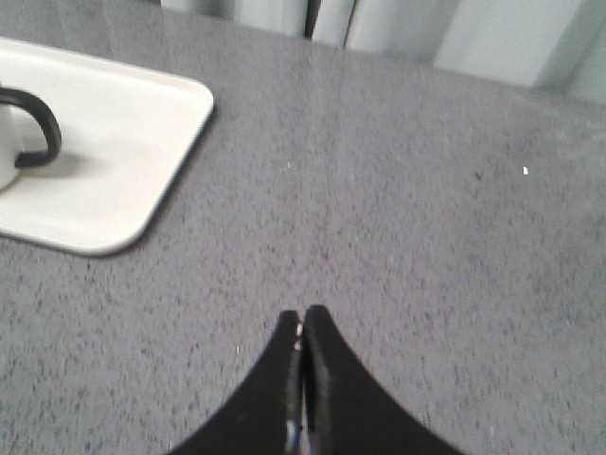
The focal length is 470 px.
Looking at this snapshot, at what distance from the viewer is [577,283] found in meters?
0.370

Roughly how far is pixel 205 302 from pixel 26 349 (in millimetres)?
107

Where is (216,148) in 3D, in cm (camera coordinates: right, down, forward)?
(-7.6, -6.2, 42.4)

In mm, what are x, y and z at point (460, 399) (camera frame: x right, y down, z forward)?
(100, 114, 293)

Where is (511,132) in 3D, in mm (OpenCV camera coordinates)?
(227, -90, 503)

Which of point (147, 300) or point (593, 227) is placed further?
point (593, 227)

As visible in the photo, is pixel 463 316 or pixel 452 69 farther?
pixel 452 69

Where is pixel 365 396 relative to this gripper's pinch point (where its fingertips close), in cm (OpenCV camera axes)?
(0.7, -0.3, -4.2)

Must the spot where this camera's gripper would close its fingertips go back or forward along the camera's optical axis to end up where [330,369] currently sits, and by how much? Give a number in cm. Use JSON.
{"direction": "back", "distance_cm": 3.3}

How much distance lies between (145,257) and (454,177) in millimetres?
283

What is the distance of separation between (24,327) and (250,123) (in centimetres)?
26.0

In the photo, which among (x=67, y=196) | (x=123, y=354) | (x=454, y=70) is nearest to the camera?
(x=123, y=354)

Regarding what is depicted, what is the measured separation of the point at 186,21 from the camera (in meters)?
0.575

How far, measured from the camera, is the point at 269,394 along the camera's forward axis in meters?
0.076

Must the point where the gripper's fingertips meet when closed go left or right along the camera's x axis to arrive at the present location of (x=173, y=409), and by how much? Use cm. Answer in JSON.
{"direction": "left", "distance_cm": 7.5}

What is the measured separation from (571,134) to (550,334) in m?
0.276

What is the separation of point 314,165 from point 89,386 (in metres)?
0.252

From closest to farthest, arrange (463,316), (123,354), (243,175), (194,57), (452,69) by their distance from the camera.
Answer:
(123,354), (463,316), (243,175), (194,57), (452,69)

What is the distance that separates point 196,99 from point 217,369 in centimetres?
28.0

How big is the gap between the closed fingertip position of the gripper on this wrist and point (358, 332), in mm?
208

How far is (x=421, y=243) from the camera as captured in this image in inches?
14.89

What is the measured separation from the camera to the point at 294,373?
83mm

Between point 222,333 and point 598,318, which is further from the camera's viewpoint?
point 598,318

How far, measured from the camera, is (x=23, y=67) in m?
0.466

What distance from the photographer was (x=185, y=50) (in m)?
0.531

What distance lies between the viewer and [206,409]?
0.886ft

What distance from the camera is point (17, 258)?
32.0 centimetres
